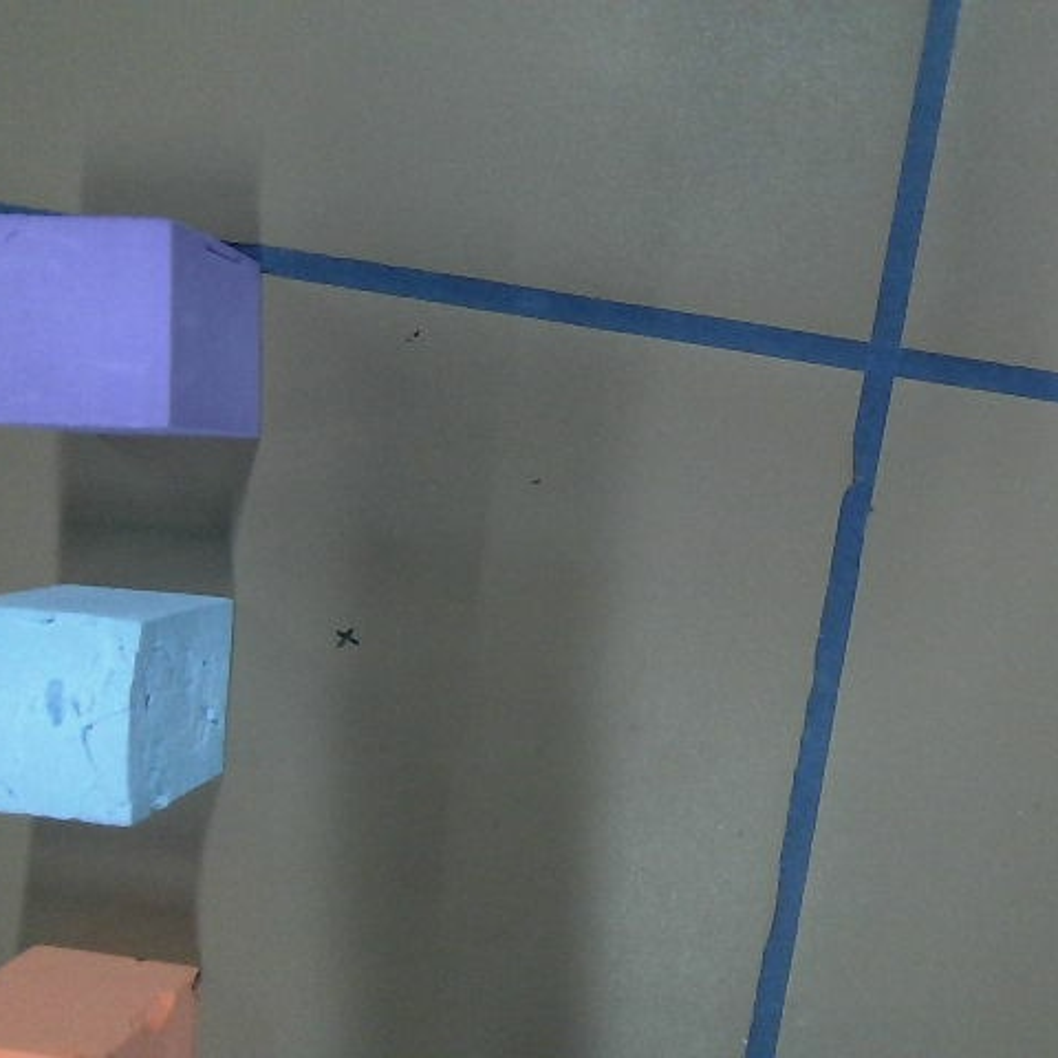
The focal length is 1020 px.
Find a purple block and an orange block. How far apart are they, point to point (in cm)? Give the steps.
Purple block: pixel (104, 325), depth: about 29.0 cm
Orange block: pixel (82, 1001), depth: about 33.0 cm
Offset in the image plane: about 21.5 cm
Depth offset = 33.0 - 29.0 = 4.0 cm
Straight-line distance = sqrt(offset in the image plane^2 + depth offset^2) = sqrt(21.5^2 + 4.0^2) = 21.9 cm
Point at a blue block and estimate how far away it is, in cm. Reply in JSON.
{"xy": [95, 702], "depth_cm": 29.6}
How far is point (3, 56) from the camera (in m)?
0.345
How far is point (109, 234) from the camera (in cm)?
28.9
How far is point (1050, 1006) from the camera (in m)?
0.354
